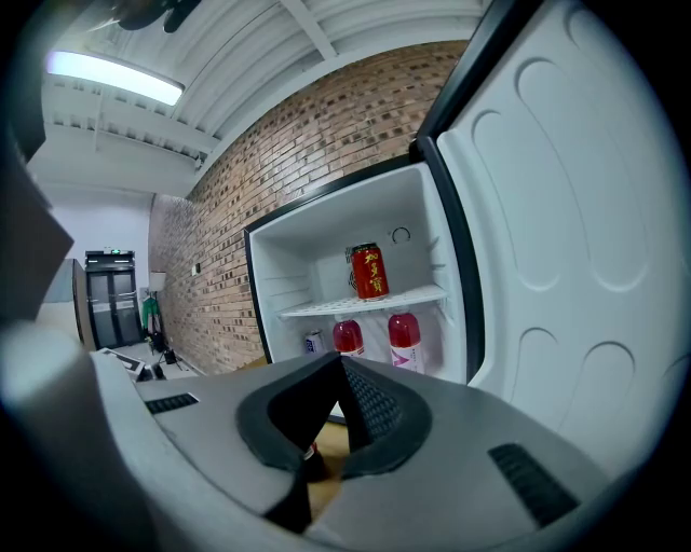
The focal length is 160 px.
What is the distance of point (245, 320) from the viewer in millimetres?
987

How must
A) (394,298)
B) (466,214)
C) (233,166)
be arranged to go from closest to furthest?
(466,214), (394,298), (233,166)

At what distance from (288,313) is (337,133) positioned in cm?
84.9

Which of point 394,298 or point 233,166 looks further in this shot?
point 233,166

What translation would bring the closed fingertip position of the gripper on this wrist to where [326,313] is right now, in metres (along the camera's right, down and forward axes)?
(-0.032, 0.026, 0.207)

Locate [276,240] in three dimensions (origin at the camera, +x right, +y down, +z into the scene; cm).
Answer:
(-17.6, -8.2, 39.3)

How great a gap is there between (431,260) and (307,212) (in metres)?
0.27

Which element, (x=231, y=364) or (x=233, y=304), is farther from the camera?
(x=231, y=364)

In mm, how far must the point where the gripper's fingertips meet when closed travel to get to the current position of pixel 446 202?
176

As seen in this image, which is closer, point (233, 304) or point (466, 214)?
point (466, 214)

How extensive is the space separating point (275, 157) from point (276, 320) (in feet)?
3.14

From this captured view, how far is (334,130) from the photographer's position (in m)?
0.67

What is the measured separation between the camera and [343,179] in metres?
0.25

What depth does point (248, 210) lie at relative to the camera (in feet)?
3.00

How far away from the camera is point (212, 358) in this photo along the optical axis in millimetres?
1390

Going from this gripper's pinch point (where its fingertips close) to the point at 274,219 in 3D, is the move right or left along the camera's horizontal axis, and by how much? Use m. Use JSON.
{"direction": "left", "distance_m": 0.138}

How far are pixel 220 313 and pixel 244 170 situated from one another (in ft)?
3.71

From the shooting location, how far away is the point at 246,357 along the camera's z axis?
1.03m

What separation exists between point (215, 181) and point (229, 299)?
106.0cm

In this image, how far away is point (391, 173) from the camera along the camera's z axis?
216 mm

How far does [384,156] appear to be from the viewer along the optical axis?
591mm

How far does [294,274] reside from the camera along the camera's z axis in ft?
1.46

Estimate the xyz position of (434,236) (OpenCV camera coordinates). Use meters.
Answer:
(0.143, -0.059, 0.243)

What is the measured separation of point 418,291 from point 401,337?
99mm

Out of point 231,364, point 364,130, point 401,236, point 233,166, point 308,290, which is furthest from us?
point 231,364

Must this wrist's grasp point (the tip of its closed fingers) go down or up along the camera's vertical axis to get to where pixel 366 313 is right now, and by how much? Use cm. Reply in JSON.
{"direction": "down", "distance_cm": 6.0}

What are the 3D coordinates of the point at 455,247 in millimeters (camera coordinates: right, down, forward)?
(117, -28, 156)
